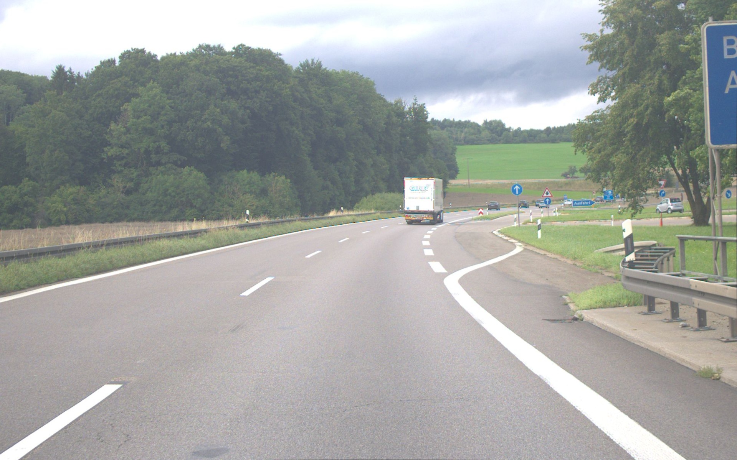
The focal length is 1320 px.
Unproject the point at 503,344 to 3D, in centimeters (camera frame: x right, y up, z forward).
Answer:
(158, -136, 1509)

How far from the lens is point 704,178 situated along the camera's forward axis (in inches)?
2807

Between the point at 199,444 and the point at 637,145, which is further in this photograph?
the point at 637,145

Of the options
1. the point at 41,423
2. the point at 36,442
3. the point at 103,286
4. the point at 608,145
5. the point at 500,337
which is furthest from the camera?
the point at 608,145

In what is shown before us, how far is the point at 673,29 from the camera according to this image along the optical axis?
71881 millimetres

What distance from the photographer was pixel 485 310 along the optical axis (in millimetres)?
19805

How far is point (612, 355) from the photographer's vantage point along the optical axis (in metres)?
13.8

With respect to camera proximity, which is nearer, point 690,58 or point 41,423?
point 41,423

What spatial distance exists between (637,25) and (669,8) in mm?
2828

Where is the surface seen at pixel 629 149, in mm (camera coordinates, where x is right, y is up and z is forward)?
(14629, 4202, 73075)

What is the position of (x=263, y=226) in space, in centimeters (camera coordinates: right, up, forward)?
(-481, -6, 6196)

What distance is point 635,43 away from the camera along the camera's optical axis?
7220cm

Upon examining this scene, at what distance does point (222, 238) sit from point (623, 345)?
35277 millimetres

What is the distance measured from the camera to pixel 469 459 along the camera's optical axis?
8.00 meters

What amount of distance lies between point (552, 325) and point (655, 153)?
5506cm

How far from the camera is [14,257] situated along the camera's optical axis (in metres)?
25.4

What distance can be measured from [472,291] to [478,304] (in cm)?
317

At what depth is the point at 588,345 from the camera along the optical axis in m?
15.0

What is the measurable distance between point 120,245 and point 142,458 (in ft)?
86.6

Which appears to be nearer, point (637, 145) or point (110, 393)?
point (110, 393)

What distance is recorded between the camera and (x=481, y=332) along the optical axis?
54.2ft

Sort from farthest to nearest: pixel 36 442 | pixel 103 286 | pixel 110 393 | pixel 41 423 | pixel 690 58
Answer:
pixel 690 58, pixel 103 286, pixel 110 393, pixel 41 423, pixel 36 442

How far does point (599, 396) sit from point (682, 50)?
60.7 meters
